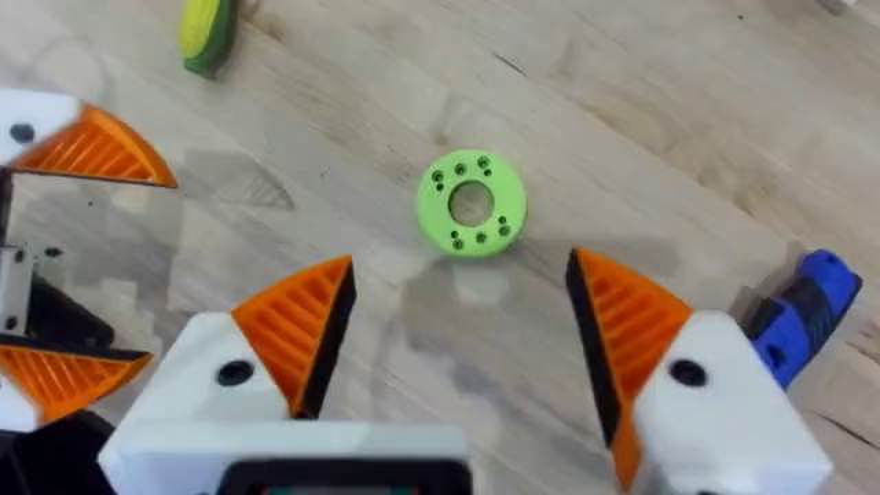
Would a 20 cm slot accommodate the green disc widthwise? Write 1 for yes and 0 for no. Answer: 1
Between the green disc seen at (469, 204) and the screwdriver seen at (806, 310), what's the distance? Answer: 26.6 cm
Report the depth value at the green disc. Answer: 42.4 cm
